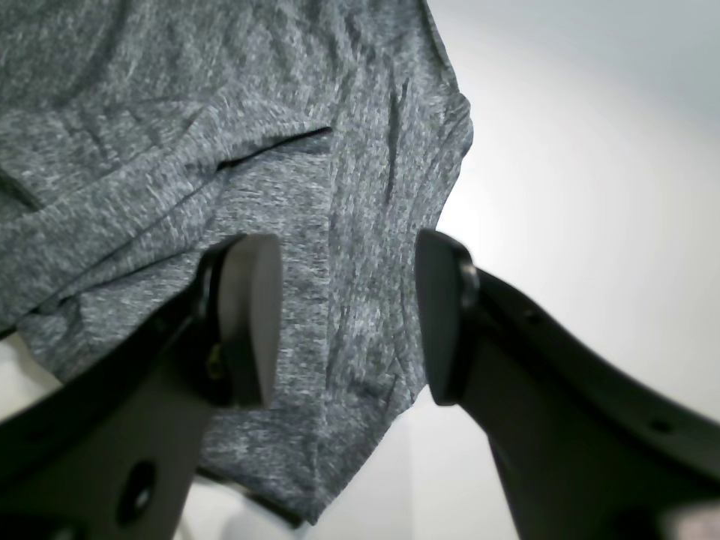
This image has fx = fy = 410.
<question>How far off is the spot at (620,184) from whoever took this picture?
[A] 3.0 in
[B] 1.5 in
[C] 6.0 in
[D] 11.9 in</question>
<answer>[D]</answer>
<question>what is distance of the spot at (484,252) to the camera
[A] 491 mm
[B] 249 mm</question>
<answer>[B]</answer>
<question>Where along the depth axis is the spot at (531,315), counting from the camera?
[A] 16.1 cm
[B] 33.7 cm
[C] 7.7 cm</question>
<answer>[C]</answer>
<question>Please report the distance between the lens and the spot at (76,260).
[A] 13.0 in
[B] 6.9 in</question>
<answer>[B]</answer>
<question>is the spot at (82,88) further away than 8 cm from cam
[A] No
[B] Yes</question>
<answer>[B]</answer>
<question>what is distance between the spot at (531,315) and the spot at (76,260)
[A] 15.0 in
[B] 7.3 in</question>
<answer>[B]</answer>
